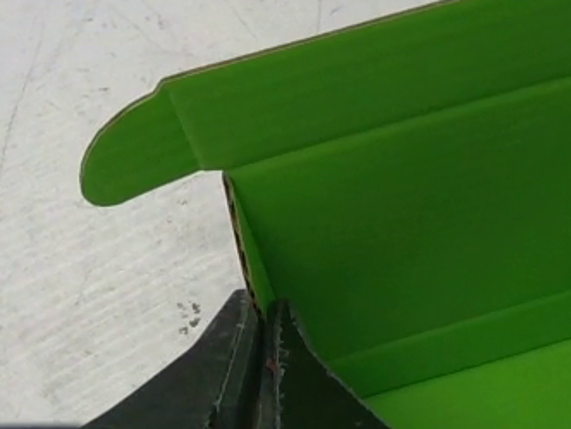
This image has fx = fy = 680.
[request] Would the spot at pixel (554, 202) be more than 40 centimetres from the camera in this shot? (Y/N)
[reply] N
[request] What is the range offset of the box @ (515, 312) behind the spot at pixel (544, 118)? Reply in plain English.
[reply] In this image, the box @ (515, 312) is behind the spot at pixel (544, 118) by roughly 4.8 centimetres.
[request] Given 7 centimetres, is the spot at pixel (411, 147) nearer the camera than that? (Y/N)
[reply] N
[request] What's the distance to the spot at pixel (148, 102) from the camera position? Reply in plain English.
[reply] The range from the camera to the spot at pixel (148, 102) is 11.2 centimetres.
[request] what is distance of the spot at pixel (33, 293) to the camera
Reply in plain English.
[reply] Looking through the camera, the spot at pixel (33, 293) is about 24.2 centimetres away.
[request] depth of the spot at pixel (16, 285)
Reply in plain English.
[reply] The spot at pixel (16, 285) is at a depth of 24.4 centimetres.
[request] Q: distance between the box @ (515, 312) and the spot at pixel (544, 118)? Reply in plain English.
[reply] The box @ (515, 312) and the spot at pixel (544, 118) are 6.7 centimetres apart.
